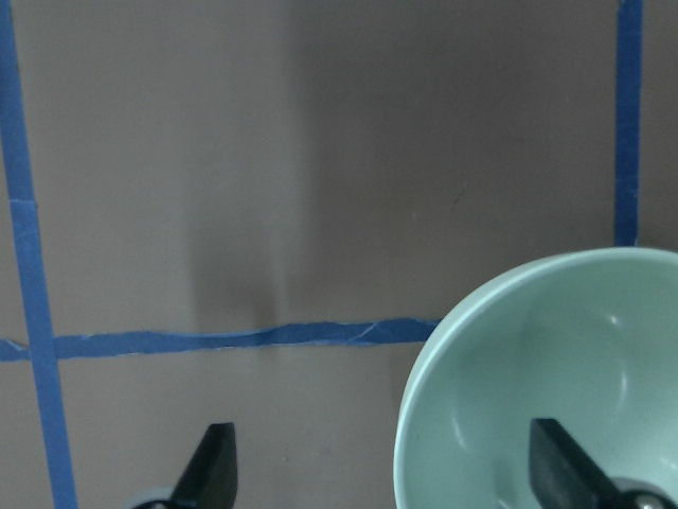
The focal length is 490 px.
Q: What distance is pixel x=82, y=182 from the camera at?
A: 18.8 centimeters
Q: What's the range from the camera to pixel x=116, y=109?
A: 18.5 centimeters
Q: how far away is pixel x=224, y=169 from the camera in this shot
A: 19.0 centimeters
